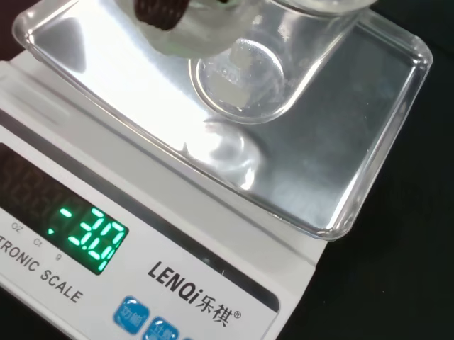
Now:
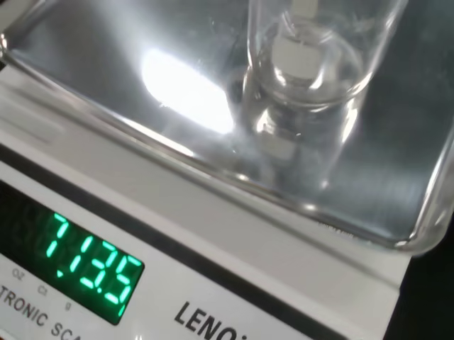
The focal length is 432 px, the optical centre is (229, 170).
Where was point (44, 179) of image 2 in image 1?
[49, 152]
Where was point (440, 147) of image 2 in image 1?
[355, 169]
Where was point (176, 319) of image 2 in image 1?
[149, 273]
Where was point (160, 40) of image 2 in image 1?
[159, 55]
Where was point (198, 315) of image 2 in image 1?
[168, 272]
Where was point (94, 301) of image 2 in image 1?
[80, 255]
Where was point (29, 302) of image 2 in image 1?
[23, 251]
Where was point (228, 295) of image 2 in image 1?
[192, 259]
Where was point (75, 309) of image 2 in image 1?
[64, 259]
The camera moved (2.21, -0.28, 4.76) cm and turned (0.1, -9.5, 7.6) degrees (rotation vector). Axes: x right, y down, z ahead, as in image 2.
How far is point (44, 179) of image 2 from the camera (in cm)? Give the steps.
Match in image 1: (49, 152)
Lens distortion: small
Corrected for the turn = (49, 152) rotated by (-0.1, 9.5, -7.6) degrees = (127, 172)
Disparity in x = 127 - 44 = 83 px
Pixels from centre = 127 - 229 = -102 px
Depth = (focal length * move right - pixels from centre * move ahead) / disparity = (432 * 2.21 - (-102) * 4.76) / 83 = (954.72 - (-485.52)) / 83 = 1440.24 / 83 = 17.4 cm
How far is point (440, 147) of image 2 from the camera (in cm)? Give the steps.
Match in image 1: (355, 169)
Lens distortion: small
Corrected for the turn = (355, 169) rotated by (-0.1, 9.5, -7.6) degrees = (436, 147)
Disparity in x = 436 - 440 = -4 px, too small to triangulate
Depth by eye ~ 15.2 cm
